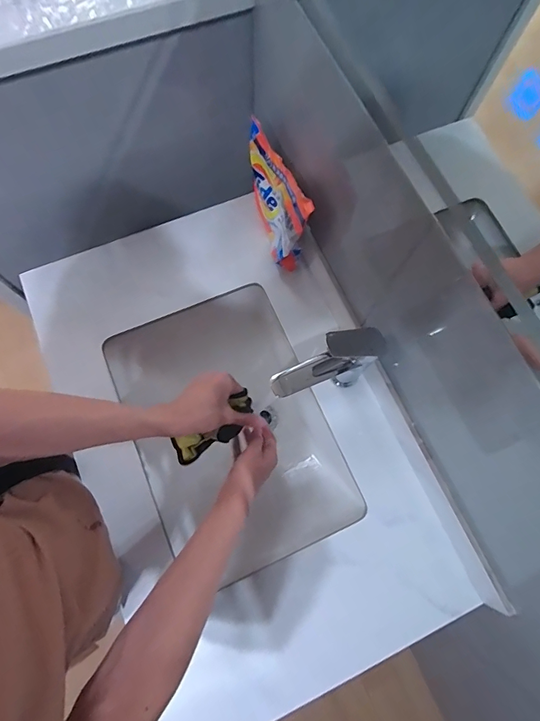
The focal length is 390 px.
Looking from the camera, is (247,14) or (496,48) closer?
(247,14)

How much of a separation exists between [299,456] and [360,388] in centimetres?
19.0

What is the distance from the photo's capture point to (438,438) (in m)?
0.744

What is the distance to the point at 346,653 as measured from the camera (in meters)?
0.557

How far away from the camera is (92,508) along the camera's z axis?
1.684 ft

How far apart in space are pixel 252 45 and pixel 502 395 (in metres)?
0.693

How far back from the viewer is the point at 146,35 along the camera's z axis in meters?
0.514

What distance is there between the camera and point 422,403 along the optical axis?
761 millimetres

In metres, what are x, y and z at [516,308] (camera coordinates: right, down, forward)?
(0.416, -0.087, 0.662)

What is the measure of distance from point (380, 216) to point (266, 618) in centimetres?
75.0

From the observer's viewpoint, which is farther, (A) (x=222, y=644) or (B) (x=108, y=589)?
(A) (x=222, y=644)

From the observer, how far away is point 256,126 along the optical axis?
581 mm

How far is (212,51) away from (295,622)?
83.8 cm

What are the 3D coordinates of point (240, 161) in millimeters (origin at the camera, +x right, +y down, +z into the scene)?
(-59, -400, 795)

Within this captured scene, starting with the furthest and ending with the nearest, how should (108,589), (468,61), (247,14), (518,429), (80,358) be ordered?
(468,61), (80,358), (518,429), (247,14), (108,589)

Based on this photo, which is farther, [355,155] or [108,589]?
[355,155]

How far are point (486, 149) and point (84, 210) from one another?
832mm

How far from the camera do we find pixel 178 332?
70.9 cm

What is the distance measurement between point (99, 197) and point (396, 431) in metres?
0.663

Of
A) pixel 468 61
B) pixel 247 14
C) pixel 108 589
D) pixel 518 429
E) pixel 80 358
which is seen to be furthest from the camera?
pixel 468 61

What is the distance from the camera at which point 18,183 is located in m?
0.630

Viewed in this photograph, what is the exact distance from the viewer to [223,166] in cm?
79.0

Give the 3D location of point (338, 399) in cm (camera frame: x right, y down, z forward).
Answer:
(11.7, 6.6, 66.7)
